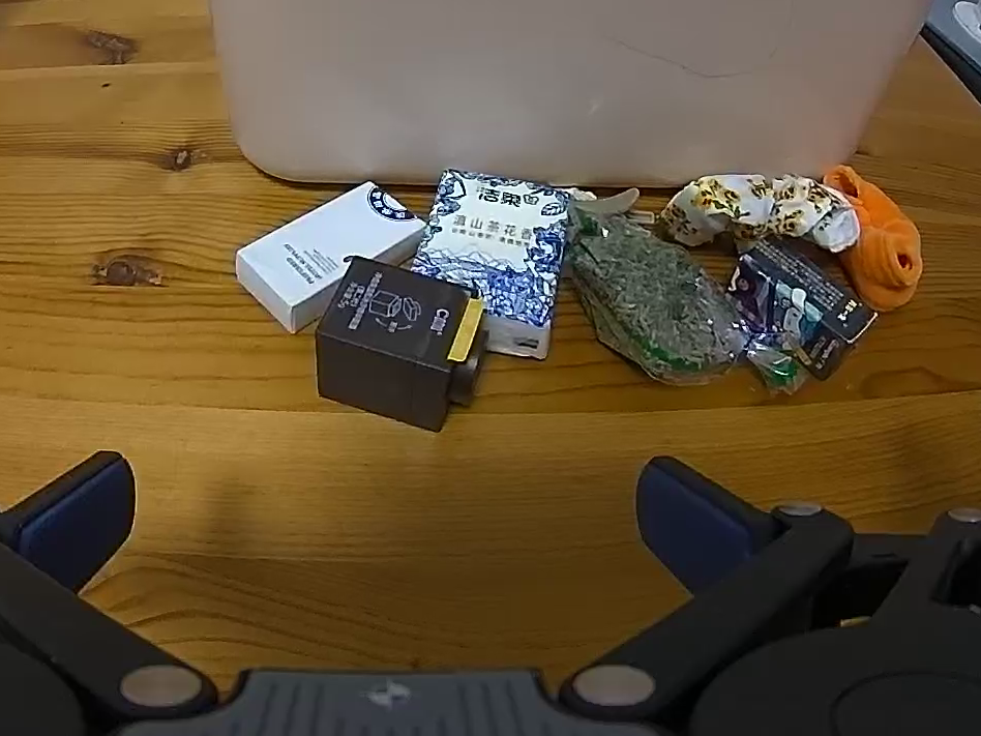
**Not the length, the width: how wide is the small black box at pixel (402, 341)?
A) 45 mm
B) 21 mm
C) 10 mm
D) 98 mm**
A

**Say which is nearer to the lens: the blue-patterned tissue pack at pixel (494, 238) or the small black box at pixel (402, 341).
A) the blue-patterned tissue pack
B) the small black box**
B

